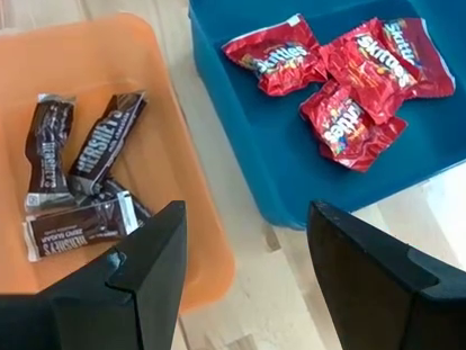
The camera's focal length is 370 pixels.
Operator: Is the width of the dark brown candy at 105,141 above 1 cm? Answer yes or no.
Robot: yes
Operator: Can you estimate how long the dark brown candy at 105,141 is?
Robot: 8.1 cm
Operator: Can you estimate how far the dark brown candy at 105,141 is from the orange bin at 90,60?
Robot: 5.9 cm
